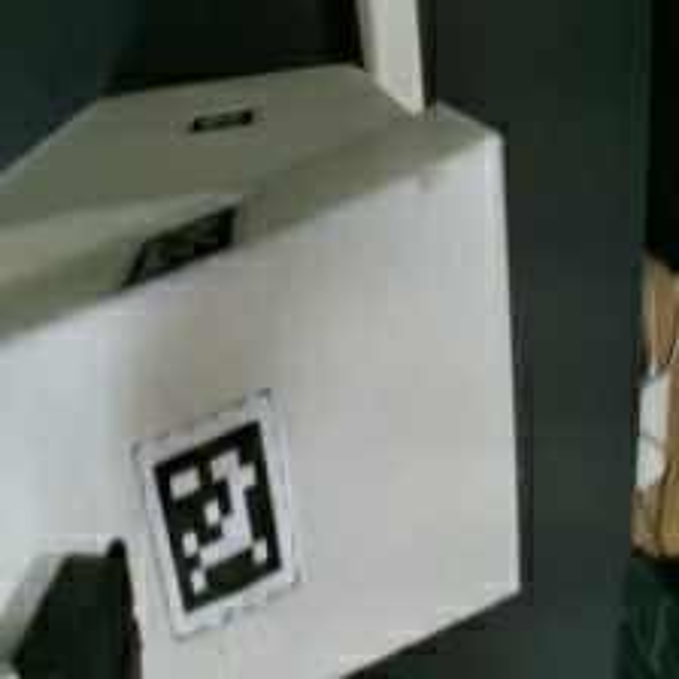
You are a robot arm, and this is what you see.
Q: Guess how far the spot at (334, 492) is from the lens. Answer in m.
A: Maybe 0.093 m.
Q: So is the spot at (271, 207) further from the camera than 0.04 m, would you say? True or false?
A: true
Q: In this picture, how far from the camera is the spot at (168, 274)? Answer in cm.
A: I'd estimate 8.2 cm.
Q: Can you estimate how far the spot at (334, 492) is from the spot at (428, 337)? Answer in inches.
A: About 1.0 in, straight-line.
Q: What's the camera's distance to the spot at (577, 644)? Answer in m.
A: Around 0.357 m.
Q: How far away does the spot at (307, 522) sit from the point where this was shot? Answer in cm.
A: Roughly 9.4 cm from the viewpoint.
